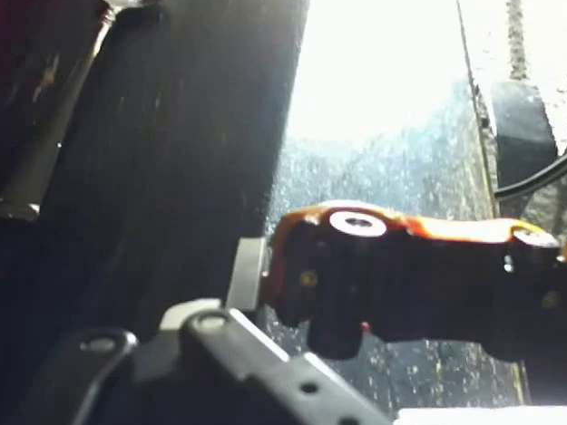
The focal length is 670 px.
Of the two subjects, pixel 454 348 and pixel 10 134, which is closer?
pixel 454 348

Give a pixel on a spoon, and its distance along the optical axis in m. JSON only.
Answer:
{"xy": [69, 91], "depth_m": 0.300}

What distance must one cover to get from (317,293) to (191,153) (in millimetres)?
154

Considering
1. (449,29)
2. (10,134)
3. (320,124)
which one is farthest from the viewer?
(449,29)

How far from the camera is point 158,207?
0.883 feet

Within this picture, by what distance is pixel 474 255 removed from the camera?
0.149 metres

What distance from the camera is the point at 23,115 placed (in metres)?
0.291

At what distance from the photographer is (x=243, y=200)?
0.275m

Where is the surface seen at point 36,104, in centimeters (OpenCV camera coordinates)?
(-11.0, -4.8, 29.6)

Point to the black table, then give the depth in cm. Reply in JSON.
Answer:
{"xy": [204, 110], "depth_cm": 30.6}

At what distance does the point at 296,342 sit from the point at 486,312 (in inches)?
3.81

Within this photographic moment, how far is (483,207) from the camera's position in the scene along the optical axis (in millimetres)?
287

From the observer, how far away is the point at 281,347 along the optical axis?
0.774 feet

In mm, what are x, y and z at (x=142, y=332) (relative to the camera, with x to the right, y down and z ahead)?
(-49, 42, 235)

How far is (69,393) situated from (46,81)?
0.235 meters

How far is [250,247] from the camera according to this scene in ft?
0.509

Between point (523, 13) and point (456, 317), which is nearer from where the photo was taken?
point (456, 317)

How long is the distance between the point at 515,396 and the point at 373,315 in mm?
110

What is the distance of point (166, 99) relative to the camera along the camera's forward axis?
1.007 ft
